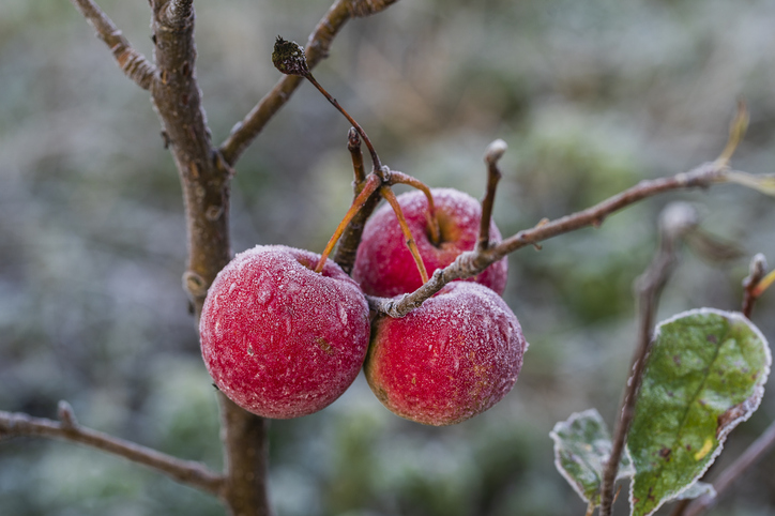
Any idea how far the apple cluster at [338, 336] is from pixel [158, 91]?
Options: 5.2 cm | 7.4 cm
7.4 cm
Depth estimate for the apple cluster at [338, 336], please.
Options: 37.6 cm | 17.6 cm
17.6 cm
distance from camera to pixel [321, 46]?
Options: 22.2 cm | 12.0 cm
22.2 cm
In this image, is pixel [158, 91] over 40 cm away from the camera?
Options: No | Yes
No
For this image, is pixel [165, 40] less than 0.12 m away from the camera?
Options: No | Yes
No
